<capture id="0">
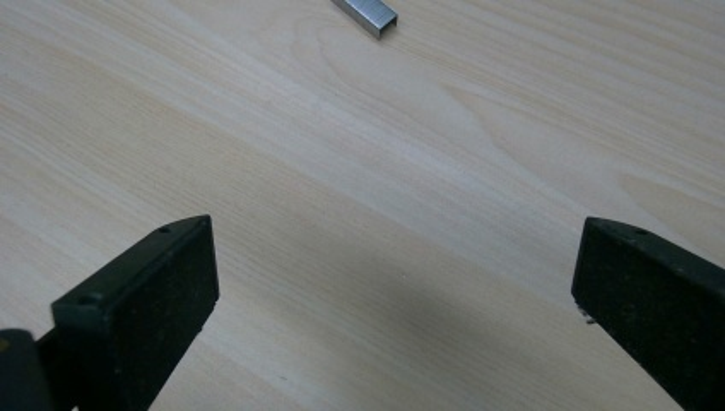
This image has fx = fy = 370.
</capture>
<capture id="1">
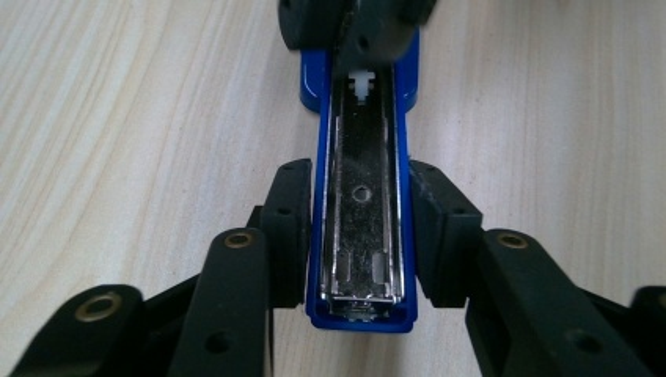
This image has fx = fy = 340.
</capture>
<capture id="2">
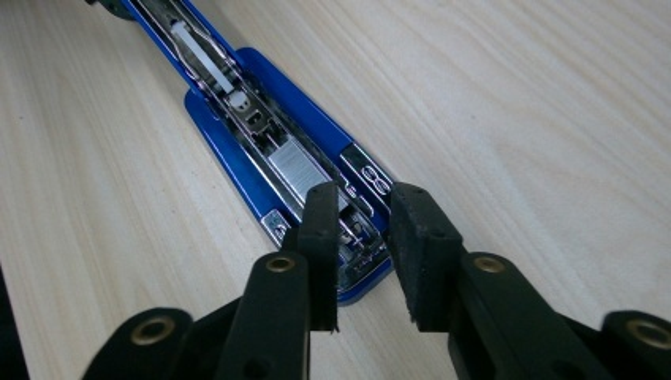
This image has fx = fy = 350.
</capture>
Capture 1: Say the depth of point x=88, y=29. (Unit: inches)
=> 6.5 in
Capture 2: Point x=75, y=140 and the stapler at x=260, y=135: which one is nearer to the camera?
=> the stapler at x=260, y=135
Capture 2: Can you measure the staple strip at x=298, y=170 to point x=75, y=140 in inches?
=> 5.7 in
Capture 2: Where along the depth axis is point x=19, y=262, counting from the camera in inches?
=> 7.1 in
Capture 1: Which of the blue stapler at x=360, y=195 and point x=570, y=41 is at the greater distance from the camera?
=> point x=570, y=41
